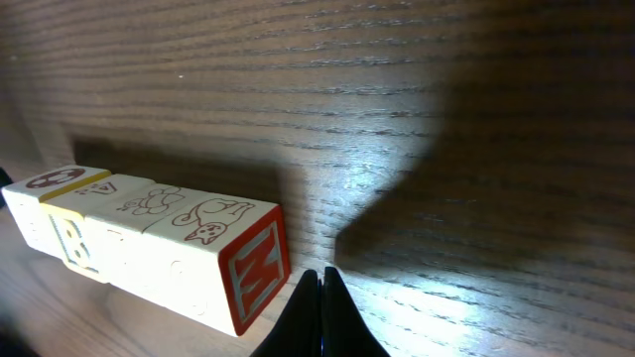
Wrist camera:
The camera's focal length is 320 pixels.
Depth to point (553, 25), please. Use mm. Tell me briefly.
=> From the viewpoint of this photo, point (553, 25) is 57 mm away.
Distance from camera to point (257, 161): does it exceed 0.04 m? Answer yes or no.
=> yes
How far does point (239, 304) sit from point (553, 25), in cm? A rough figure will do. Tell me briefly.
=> As the crow flies, point (553, 25) to point (239, 304) is 10 cm.
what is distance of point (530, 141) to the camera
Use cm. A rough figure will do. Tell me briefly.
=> From the lens, point (530, 141) is about 7 cm away.
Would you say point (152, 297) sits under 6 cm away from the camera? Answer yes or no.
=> no
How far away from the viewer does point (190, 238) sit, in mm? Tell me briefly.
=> Measured from the camera, point (190, 238) is 90 mm away.
